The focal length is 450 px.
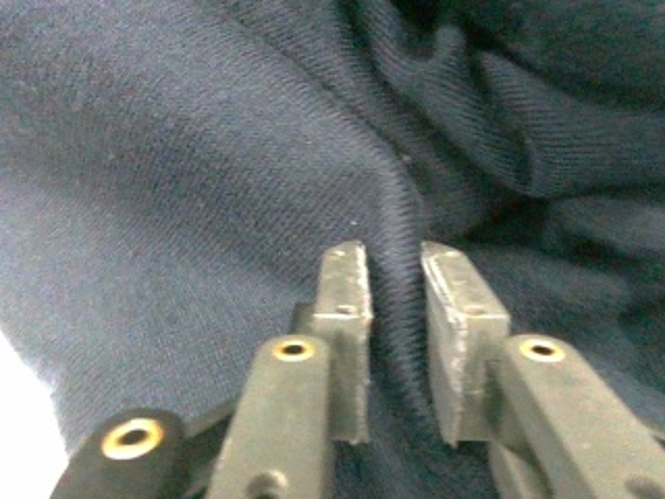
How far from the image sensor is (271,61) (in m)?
0.11

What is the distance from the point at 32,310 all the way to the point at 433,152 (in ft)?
0.43

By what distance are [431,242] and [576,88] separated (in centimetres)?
4.2

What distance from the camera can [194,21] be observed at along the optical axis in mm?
118

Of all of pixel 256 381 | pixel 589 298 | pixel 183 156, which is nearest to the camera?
pixel 256 381

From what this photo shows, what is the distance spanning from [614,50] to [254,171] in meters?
0.07

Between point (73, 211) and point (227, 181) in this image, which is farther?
point (73, 211)

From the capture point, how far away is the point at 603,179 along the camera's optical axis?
0.09m

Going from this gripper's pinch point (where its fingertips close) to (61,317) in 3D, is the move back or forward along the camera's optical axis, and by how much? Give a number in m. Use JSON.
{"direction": "forward", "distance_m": 0.025}

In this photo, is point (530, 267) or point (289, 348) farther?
point (530, 267)

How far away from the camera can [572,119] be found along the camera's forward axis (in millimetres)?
86

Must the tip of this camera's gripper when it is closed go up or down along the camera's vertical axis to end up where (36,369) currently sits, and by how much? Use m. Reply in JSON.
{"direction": "down", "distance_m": 0.028}

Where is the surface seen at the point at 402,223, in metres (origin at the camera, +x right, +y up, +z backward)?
(0.015, 0.006, -0.095)

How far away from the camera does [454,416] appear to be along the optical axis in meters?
0.07

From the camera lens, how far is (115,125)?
12.4cm

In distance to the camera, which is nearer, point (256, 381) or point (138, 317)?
point (256, 381)

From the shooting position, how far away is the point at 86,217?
14.3 centimetres

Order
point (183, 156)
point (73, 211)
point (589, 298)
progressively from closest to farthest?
point (589, 298) < point (183, 156) < point (73, 211)

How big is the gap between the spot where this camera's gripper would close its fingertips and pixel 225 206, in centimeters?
4.4

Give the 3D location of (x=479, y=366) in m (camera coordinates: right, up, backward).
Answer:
(0.024, -0.019, -0.073)

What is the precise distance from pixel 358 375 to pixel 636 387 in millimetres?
59

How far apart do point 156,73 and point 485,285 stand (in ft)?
0.31

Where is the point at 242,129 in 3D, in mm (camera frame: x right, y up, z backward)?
(-21, 28, -106)

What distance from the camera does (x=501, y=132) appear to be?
0.306ft

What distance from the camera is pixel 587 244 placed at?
0.10m

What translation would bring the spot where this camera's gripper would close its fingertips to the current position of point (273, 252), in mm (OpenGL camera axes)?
(-27, 8, 4)
